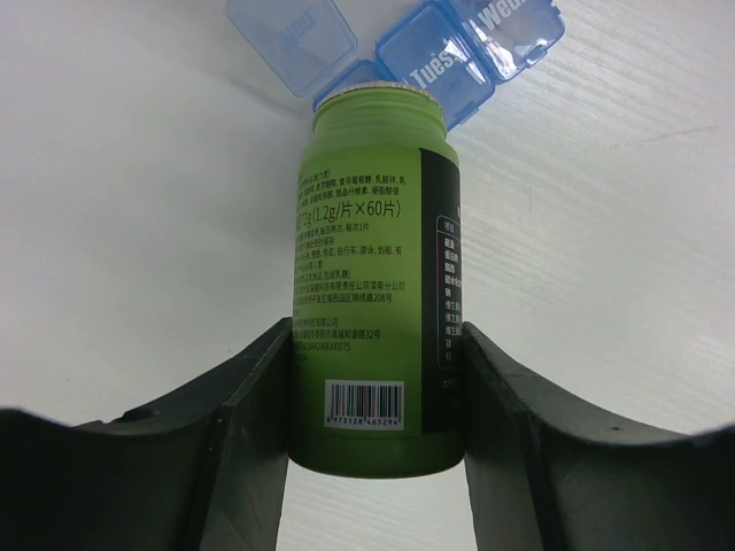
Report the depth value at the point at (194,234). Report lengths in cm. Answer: Around 18.6 centimetres.
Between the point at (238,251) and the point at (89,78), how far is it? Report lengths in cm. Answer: I'd say 8.5 centimetres.
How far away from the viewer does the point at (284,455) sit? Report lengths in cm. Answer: Estimated at 12.3 centimetres.
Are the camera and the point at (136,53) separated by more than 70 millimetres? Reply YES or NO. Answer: YES
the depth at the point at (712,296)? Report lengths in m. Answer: Somewhere near 0.197 metres.
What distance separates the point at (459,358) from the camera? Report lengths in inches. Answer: Close to 4.5 inches.
